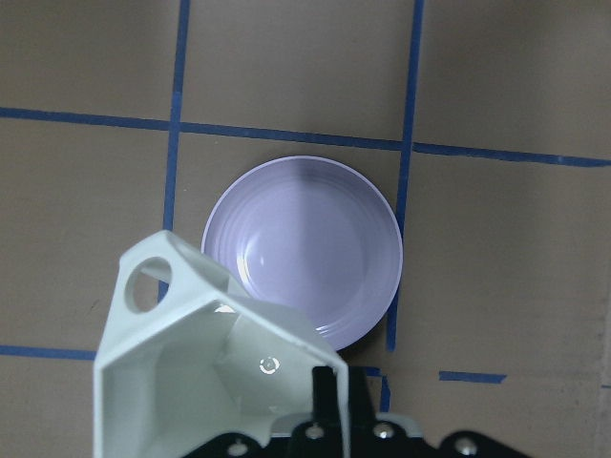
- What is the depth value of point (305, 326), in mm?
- 172 millimeters
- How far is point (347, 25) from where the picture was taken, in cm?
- 45.4 centimeters
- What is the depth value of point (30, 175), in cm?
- 44.2 centimeters
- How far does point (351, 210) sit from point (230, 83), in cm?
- 17.9 centimeters
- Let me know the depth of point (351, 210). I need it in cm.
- 45.2 centimeters
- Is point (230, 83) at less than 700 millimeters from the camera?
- Yes
